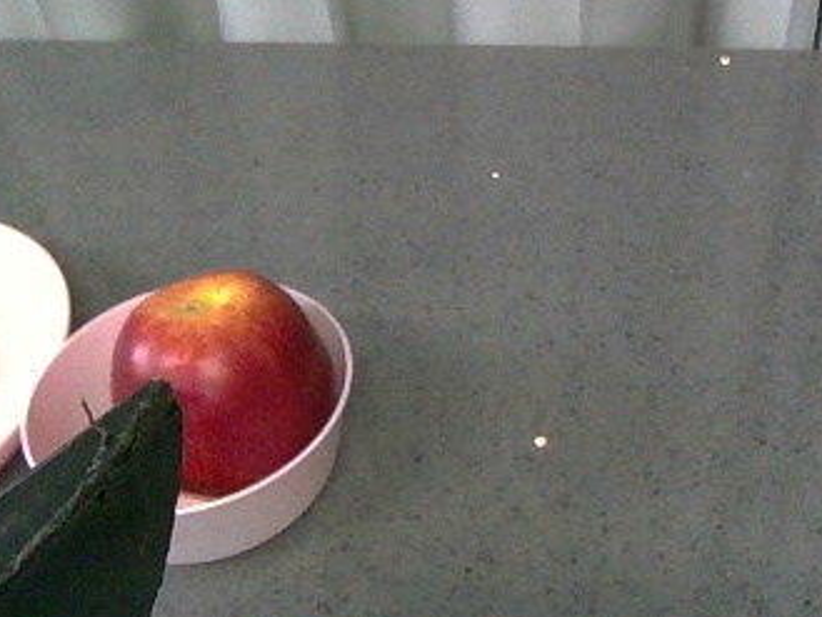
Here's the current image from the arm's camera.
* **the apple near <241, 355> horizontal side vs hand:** left
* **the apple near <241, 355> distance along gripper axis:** 19.1 cm
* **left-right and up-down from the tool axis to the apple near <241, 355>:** left 10.1 cm; down 15.2 cm
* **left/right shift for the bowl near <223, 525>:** left 10.8 cm
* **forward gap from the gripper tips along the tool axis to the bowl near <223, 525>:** 16.2 cm
